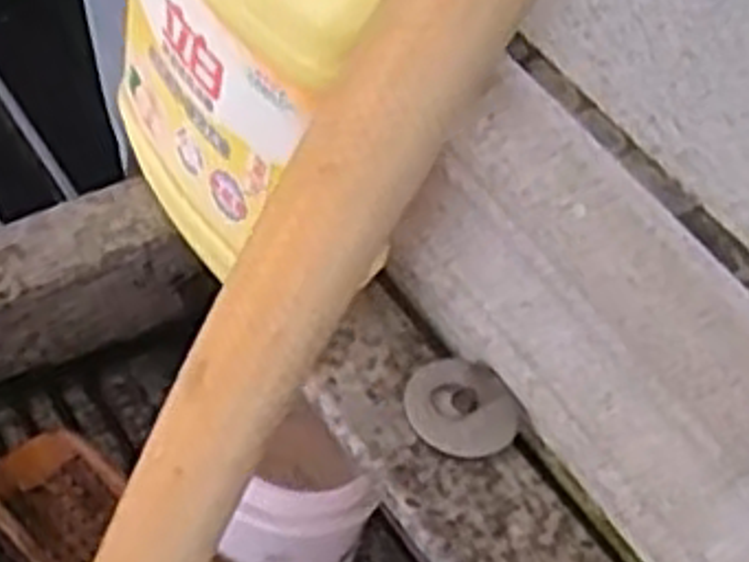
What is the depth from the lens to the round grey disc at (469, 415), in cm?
51.4
